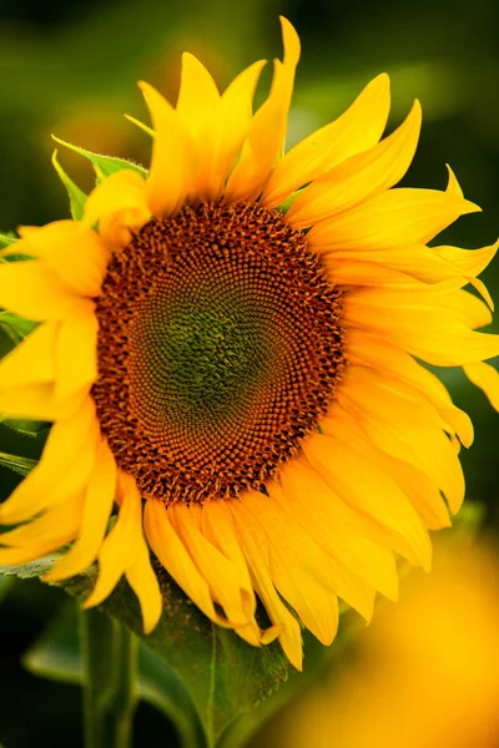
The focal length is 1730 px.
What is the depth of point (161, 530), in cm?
73.7
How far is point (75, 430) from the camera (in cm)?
68.8
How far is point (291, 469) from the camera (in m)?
0.79
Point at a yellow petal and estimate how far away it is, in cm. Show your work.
Location: (267, 126)
Endpoints: (242, 198), (292, 26)
Span in pixels = sqrt((292 - 242)^2 + (198 - 26)^2) = 179 px
Actual span: about 7.2 cm
Distance = focal length * actual span / span in pixels = 1730 * 7.2 / 179 = 69.6 cm
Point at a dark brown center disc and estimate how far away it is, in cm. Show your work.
Location: (215, 350)
Endpoints: (182, 500), (247, 203)
Span in pixels = sqrt((247 - 182)^2 + (500 - 203)^2) = 304 px
Actual span: about 13.3 cm
Distance = focal length * actual span / span in pixels = 1730 * 13.3 / 304 = 75.7 cm
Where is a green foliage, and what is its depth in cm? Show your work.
Location: (102, 161)
Endpoints: (53, 137), (145, 176)
Span in pixels = sqrt((145 - 53)^2 + (176 - 137)^2) = 100 px
Actual span: about 4.1 cm
Distance = focal length * actual span / span in pixels = 1730 * 4.1 / 100 = 70.9 cm
